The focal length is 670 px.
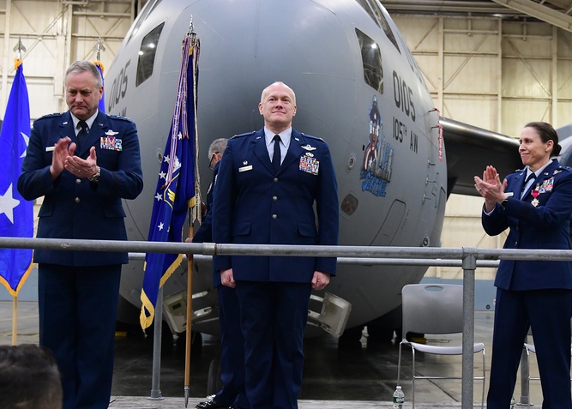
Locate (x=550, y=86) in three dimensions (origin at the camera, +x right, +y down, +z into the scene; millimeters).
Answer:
(8572, -3821, 22310)

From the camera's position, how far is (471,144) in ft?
31.7

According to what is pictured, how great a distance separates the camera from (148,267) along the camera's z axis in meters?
4.50

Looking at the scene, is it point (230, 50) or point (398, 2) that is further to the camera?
point (398, 2)

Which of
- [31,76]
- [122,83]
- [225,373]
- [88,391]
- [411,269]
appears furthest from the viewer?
[31,76]

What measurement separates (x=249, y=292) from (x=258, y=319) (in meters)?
0.14

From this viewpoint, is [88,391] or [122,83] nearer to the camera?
[88,391]

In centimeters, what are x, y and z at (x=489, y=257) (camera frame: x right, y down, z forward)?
(87, 23, 292)

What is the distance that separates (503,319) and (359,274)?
241 centimetres

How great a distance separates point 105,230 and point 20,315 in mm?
13912

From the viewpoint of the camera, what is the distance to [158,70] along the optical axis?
498 centimetres

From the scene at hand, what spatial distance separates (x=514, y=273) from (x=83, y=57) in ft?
66.0

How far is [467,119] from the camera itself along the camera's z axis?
22.2 m

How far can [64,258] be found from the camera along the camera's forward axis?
325 centimetres

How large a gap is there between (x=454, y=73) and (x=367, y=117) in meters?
18.3

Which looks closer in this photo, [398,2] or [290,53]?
[290,53]

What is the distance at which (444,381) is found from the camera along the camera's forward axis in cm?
716

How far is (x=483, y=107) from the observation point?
22.2 metres

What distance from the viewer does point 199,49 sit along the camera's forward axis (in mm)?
4635

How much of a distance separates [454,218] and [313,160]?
19657mm

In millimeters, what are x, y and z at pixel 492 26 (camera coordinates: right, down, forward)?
(6701, -5784, 22367)

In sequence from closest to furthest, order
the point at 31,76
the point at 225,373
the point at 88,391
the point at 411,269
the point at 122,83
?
the point at 88,391 < the point at 225,373 < the point at 122,83 < the point at 411,269 < the point at 31,76

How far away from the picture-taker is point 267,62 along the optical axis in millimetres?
4448
